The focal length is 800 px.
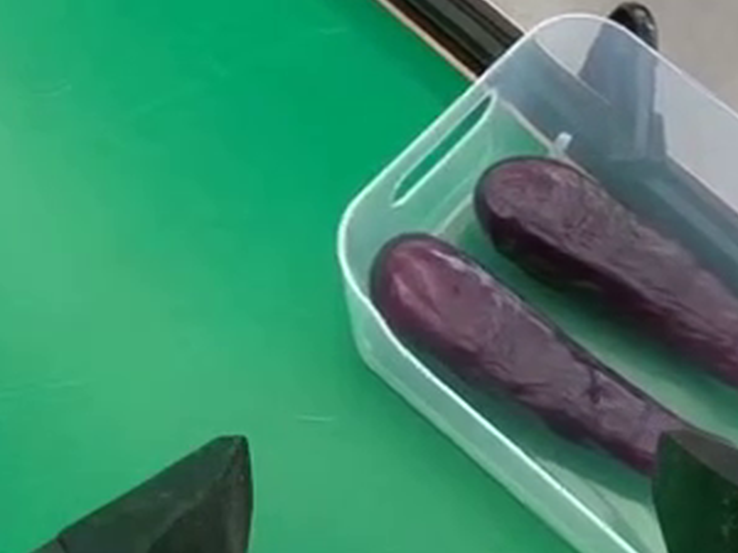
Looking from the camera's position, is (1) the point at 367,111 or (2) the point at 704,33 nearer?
(1) the point at 367,111

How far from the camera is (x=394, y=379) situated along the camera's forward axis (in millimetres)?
303

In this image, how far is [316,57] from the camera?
0.37 m

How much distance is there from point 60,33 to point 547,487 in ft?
0.94

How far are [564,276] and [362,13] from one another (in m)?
0.16

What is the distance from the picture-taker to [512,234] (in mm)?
305

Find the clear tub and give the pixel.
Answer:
[419, 170]

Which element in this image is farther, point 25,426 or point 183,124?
point 183,124

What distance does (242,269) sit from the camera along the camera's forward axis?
0.33m

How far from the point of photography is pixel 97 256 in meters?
0.33

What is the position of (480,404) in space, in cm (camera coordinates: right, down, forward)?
(4.2, 4.8, 29.5)

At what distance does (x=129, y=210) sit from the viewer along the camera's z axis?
13.17 inches

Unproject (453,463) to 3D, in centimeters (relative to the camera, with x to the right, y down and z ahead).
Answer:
(3.3, 7.3, 30.5)

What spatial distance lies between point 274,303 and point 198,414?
5.4 centimetres

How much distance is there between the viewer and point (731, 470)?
8.8cm

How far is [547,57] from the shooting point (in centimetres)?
29.9

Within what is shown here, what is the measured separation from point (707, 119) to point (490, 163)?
8.4 cm

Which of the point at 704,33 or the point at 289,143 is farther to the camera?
the point at 704,33
